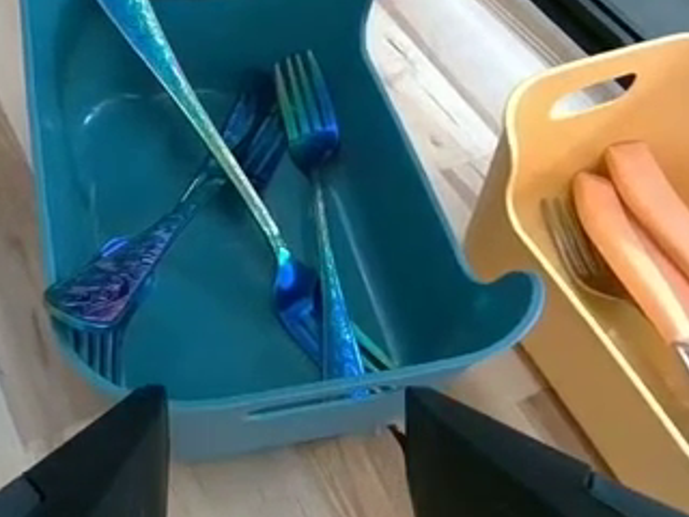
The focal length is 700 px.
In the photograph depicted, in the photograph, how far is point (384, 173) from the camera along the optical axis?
0.966 feet

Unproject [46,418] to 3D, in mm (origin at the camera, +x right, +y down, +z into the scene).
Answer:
(-106, 57, 234)

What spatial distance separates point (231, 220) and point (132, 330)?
0.067m

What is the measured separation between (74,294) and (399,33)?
28.8 cm

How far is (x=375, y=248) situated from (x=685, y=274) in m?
0.126

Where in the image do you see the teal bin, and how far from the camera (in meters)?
(216, 184), 0.271 meters

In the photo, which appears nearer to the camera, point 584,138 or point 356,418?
point 356,418

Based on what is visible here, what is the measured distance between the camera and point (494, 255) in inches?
11.22

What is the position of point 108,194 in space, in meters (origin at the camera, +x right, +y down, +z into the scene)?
(-0.101, -0.028, 0.290)

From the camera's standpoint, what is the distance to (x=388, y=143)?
0.954ft

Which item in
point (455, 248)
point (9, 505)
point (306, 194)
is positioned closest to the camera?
point (9, 505)

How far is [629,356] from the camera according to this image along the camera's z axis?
0.301m

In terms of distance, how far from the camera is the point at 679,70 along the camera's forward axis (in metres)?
0.322

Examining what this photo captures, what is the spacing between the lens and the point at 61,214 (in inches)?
8.47

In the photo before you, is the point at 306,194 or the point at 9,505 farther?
the point at 306,194

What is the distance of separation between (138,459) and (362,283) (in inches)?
8.68

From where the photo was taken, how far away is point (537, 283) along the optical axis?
0.716ft

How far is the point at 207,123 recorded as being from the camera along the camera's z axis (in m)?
0.276
